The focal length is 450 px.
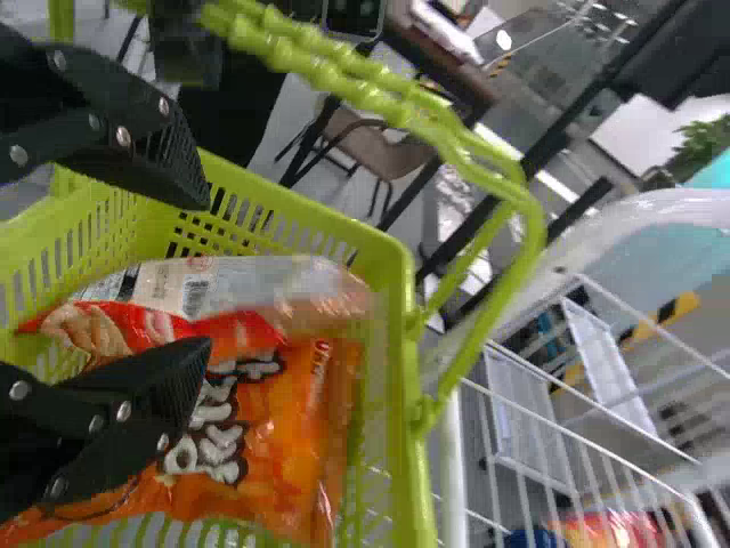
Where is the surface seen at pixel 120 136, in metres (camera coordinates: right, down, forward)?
(-0.071, -0.038, 0.127)

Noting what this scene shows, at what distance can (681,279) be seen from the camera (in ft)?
5.601

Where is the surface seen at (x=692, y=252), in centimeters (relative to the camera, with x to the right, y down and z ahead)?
(123.2, -7.1, 169.9)

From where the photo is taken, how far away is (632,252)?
1.943 m

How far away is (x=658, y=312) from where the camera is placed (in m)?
1.744

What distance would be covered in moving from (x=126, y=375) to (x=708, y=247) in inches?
79.66

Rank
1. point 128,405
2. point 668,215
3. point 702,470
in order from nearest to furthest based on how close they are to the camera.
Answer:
1. point 128,405
2. point 668,215
3. point 702,470

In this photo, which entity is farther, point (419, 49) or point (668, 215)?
point (419, 49)

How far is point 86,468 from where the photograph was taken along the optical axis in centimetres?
11.5

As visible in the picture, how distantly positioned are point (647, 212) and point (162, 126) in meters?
0.225

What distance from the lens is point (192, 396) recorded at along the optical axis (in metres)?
0.155

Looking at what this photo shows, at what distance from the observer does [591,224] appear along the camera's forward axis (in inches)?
9.57

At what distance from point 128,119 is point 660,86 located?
68.05 inches

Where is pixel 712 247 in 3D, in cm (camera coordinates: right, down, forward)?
(126.1, -8.9, 164.0)

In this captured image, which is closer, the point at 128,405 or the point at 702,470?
the point at 128,405

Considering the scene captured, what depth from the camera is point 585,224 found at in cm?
24.6

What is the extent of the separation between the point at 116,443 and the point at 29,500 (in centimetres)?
2.1

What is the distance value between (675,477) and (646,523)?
0.068m

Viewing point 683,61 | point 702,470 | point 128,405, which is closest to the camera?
point 128,405

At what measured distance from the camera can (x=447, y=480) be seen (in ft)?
0.791

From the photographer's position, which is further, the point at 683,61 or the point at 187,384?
the point at 683,61

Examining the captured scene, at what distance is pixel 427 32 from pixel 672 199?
93.8cm

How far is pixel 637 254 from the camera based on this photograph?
1924 millimetres
